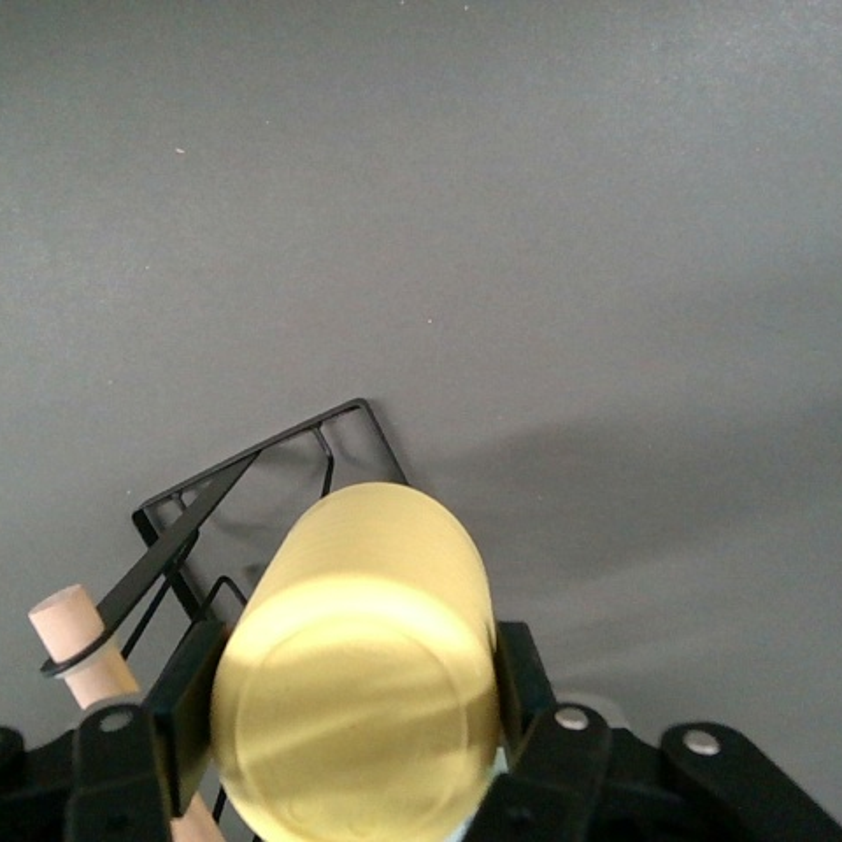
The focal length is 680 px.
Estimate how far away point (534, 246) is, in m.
0.312
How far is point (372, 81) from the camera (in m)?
0.298
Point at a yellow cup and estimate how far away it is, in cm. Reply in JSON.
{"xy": [355, 693], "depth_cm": 13.1}
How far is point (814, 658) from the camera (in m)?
0.353
